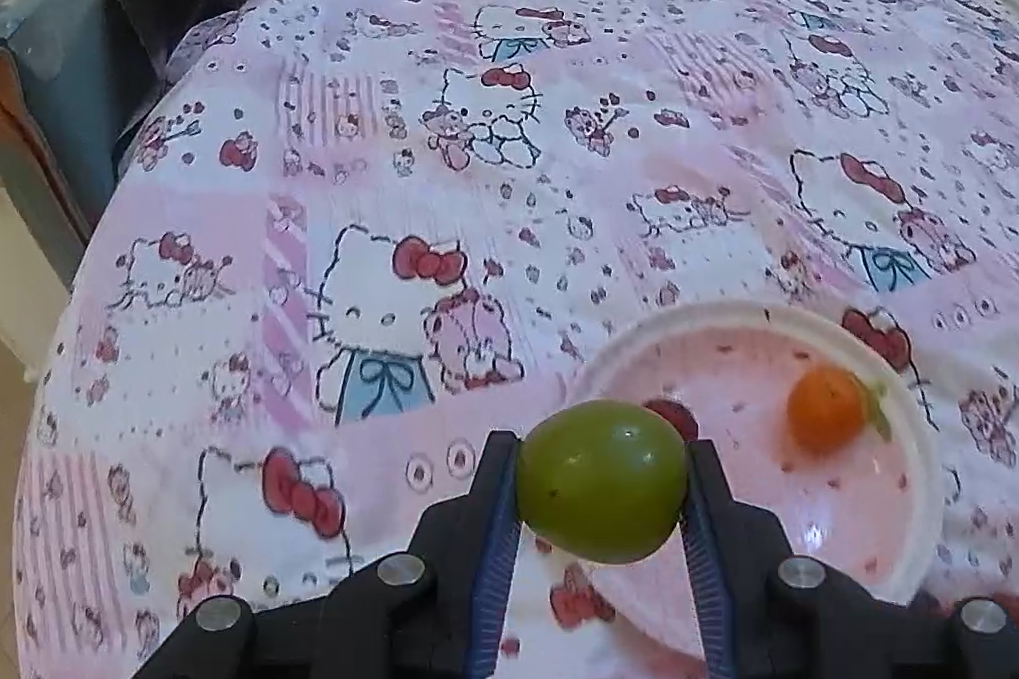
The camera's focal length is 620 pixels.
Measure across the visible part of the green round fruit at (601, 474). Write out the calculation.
Physical size ≈ 2.9 cm
Endpoints: (589, 559), (613, 401)
Size in pixels = √((613 - 589)² + (559 - 401)²) = 160 px
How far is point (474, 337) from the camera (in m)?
0.32
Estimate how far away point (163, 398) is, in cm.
25.2
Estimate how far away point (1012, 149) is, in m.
0.48
